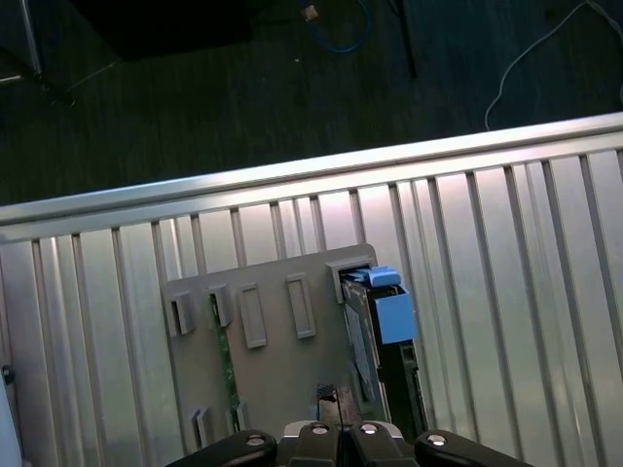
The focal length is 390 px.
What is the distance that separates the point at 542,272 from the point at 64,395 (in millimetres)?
485

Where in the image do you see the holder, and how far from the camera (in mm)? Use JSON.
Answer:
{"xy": [273, 370], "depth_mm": 364}

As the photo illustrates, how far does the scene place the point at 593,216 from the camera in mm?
388

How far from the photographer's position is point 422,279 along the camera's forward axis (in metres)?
0.381

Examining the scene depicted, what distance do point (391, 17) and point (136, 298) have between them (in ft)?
4.123

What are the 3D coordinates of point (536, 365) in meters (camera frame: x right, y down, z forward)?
(0.224, 0.126, 0.379)

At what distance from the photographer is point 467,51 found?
125.2 cm

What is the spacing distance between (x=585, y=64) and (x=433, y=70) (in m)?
0.507

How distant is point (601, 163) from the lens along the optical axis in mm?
389

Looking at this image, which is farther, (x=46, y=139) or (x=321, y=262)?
(x=46, y=139)

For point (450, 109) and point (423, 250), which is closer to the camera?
point (423, 250)

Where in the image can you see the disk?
(365, 341)

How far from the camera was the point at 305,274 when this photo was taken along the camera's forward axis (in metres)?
0.369

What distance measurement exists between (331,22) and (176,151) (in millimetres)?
652

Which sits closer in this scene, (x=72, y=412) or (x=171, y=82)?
(x=72, y=412)

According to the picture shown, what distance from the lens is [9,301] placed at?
370mm

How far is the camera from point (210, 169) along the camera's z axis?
47.29 inches

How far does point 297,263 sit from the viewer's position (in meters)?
0.371

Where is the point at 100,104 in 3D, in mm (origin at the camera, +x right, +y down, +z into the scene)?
(-672, -426, 1214)
